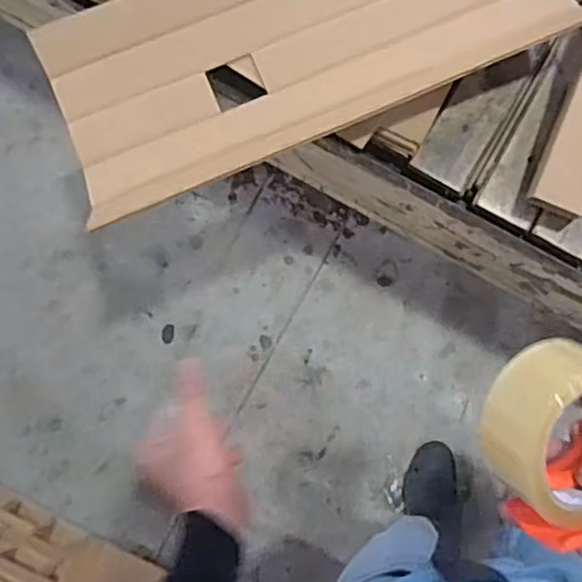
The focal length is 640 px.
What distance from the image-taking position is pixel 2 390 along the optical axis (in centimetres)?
151.6

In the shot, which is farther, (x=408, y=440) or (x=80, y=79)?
(x=408, y=440)

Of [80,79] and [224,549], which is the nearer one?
[224,549]

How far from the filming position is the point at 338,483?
1.387 metres

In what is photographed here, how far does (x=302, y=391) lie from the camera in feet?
4.636

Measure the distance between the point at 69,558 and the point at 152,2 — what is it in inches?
38.41

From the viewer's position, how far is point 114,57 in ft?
2.962

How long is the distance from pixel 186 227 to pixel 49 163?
34.4cm

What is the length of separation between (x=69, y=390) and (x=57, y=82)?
30.91 inches

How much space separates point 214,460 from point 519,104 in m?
0.647

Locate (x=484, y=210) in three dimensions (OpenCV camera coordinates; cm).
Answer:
(27.6, -11.5, 87.3)

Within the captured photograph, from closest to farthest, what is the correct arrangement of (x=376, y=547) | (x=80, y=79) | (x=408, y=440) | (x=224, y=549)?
1. (x=224, y=549)
2. (x=376, y=547)
3. (x=80, y=79)
4. (x=408, y=440)

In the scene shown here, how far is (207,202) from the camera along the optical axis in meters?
1.486

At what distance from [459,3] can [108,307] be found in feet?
3.263

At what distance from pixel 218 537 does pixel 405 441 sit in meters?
0.895

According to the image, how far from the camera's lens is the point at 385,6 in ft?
2.743

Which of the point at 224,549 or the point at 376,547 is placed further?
the point at 376,547

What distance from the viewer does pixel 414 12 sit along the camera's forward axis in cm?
83.9

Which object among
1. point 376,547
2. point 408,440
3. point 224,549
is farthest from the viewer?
point 408,440

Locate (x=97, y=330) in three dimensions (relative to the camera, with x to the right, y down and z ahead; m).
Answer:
(-0.396, 0.073, 1.495)

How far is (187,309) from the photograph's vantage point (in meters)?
1.479

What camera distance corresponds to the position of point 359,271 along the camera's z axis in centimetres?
141.9

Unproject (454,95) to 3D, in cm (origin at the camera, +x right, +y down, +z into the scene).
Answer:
(23.9, -28.6, 88.9)
